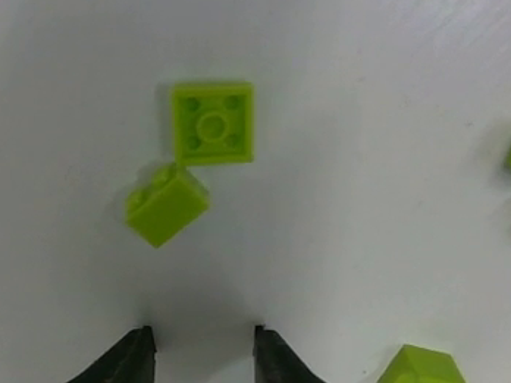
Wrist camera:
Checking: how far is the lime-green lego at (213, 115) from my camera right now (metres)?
0.112 metres
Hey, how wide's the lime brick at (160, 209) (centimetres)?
1.2 centimetres
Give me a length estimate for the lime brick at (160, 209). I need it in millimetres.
17 millimetres
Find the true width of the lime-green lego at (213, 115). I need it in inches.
0.6 inches
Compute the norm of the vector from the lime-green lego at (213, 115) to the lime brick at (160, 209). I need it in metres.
0.023 metres
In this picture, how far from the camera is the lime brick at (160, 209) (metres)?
0.121 metres
